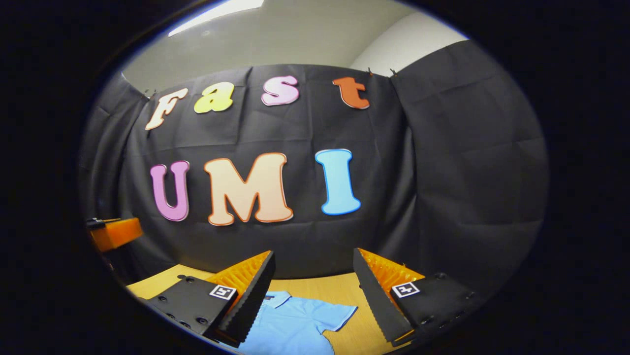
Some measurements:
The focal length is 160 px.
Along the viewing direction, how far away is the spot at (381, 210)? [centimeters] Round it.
Around 69 centimeters.

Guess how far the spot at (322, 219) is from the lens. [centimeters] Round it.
Around 61 centimeters.

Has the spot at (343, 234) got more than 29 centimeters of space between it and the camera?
Yep.

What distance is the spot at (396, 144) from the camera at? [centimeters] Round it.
Around 78 centimeters.

